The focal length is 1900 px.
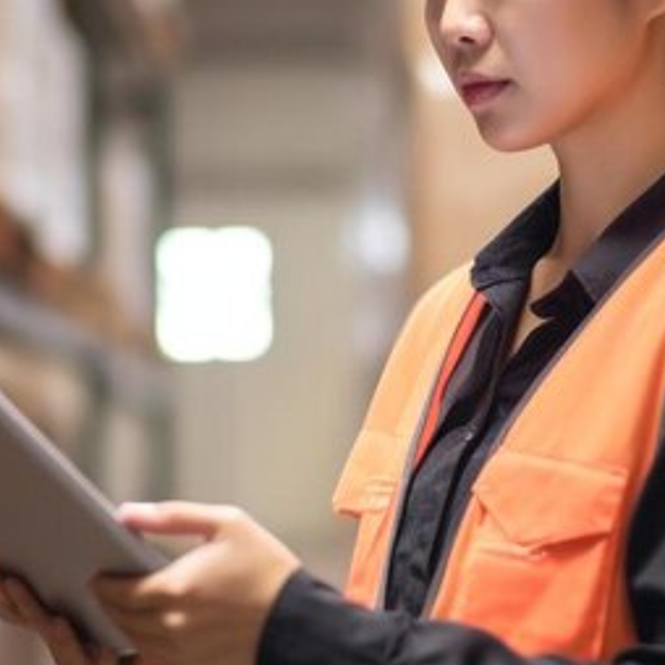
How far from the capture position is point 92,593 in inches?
56.3

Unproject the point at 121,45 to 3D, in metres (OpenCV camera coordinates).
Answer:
(-0.95, -1.29, 8.63)

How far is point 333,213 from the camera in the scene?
41.7 feet

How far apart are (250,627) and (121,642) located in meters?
0.23

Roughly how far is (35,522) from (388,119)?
3.53 m

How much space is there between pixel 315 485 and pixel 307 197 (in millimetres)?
1920

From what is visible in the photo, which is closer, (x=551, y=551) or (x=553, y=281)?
(x=551, y=551)

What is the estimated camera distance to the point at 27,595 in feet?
5.08

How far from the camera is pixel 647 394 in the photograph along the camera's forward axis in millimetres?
1396

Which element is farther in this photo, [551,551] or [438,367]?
[438,367]

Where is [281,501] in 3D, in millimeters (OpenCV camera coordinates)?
(-338, 1118, 12539)

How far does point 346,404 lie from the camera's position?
42.1 feet

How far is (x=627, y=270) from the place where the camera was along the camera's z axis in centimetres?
151

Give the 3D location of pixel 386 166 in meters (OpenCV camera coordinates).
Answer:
(0.14, -0.45, 5.17)

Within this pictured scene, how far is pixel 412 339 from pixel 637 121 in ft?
1.00

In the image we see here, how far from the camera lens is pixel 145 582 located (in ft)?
4.53

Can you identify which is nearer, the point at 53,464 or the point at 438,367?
the point at 53,464

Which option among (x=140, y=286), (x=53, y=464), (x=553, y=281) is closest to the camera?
(x=53, y=464)

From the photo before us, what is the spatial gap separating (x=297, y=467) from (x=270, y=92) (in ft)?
8.20

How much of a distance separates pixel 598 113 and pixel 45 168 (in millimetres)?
4290

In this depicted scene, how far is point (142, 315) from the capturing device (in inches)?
353

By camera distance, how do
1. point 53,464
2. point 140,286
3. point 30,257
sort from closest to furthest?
point 53,464 → point 30,257 → point 140,286

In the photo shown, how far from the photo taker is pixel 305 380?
1270 centimetres
